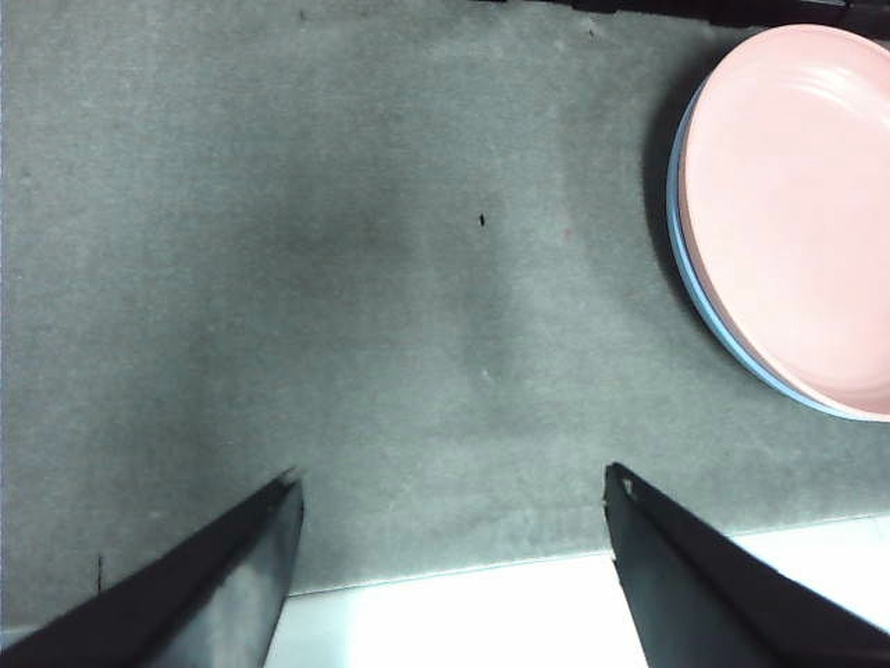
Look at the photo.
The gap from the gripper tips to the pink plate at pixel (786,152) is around 30 cm.
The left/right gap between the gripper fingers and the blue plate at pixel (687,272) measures 10 cm to the right.
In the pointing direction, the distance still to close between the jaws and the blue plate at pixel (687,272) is 18 cm.
